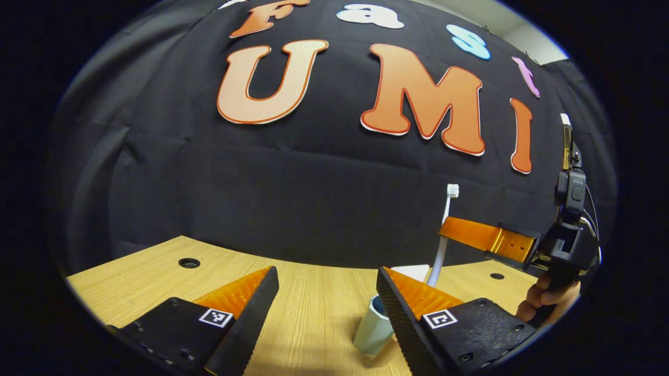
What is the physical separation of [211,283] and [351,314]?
1.003ft

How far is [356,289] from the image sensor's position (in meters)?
0.401

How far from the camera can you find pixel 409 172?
459mm

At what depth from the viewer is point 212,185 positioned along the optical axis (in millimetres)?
443

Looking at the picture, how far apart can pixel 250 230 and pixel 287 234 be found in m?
0.099

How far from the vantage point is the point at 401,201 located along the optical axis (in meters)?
0.467

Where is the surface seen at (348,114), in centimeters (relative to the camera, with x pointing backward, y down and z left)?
(-43.5, -20.2, -3.4)

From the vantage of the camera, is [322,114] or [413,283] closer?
[413,283]

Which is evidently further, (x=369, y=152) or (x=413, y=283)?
(x=369, y=152)

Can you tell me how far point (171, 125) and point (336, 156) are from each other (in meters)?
0.533

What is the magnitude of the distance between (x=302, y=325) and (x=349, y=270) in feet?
0.801

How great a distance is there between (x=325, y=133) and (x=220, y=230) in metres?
0.412

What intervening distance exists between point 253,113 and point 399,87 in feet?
1.263

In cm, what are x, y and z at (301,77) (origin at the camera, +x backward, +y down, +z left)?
(-41.9, -32.5, 8.1)

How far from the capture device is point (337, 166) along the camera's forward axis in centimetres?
45.1

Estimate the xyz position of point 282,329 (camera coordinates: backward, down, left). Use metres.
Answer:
(-0.232, 0.270, 0.083)

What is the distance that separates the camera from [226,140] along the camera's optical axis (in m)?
0.433

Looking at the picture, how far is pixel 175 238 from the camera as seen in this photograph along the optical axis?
440 mm

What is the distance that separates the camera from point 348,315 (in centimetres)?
29.7

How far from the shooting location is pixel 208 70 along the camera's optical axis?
1.327ft

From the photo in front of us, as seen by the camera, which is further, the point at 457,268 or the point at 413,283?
the point at 457,268
